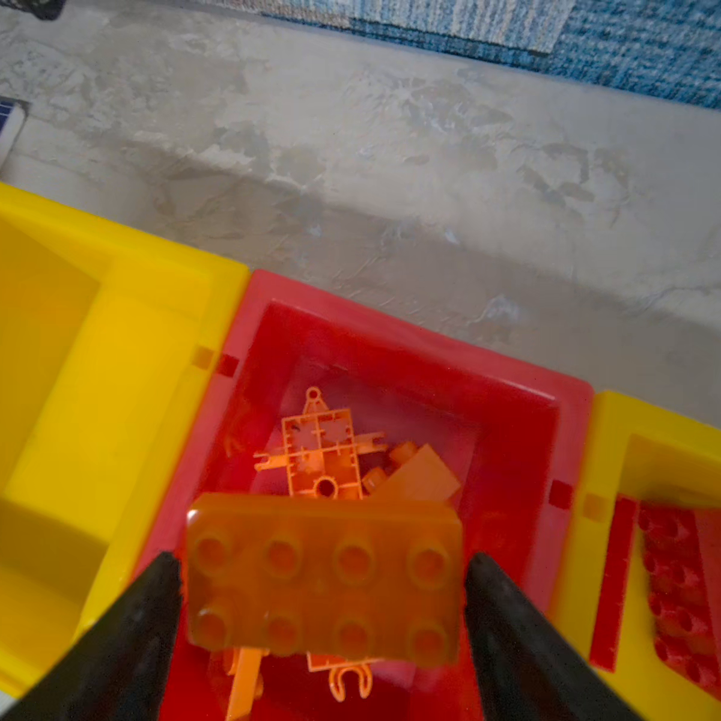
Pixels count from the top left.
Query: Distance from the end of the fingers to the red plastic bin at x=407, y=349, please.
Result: approx. 7.3 centimetres
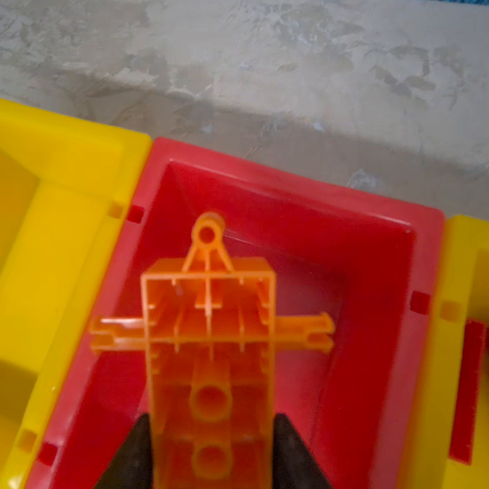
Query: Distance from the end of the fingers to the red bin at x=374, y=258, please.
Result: approx. 10.7 centimetres
